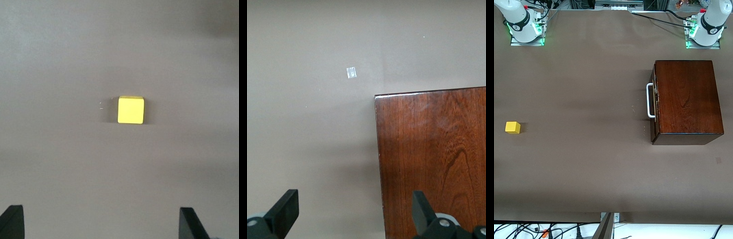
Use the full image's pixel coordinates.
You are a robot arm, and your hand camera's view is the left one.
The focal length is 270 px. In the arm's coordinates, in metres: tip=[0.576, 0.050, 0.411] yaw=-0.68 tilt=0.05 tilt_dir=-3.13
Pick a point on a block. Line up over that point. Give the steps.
Block: pixel (131, 110)
Going straight down, the gripper lands at: (120, 121)
Offset right in the picture ≈ 0.021 m
Offset up in the picture ≈ 0.021 m
Picture right, in the arm's axes = (cos(yaw), sin(yaw)) = (cos(-0.68), sin(-0.68)) = (0.778, -0.629)
Picture up, in the arm's axes = (-sin(yaw), cos(yaw)) = (0.629, 0.778)
Move = offset right × picture right + offset up × picture up = 0.021 × (0.778, -0.629) + 0.021 × (0.629, 0.778) = (0.030, 0.003) m
New position = tip + move = (0.576, 0.050) + (0.030, 0.003) = (0.606, 0.053) m
Distance to move = √(0.030² + 0.003²) = 0.030 m
Lined up to begin with (within 0.02 m)? 0.030 ≥ 0.02, so no
